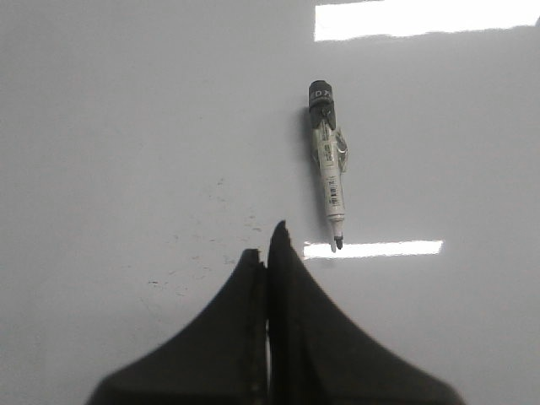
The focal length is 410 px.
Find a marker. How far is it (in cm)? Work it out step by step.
Pixel: (331, 152)
Opposite edges: (324, 81), (337, 247)
Apparent span = sqrt((337 - 324)**2 + (247 - 81)**2) = 167 px
Physical span ~ 13.3 cm
Distance from the camera = focal length * physical span / apparent span = 410 * 13.3 / 167 = 32.7 cm
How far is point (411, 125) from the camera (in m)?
0.355
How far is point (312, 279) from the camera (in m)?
0.105
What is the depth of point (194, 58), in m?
0.370
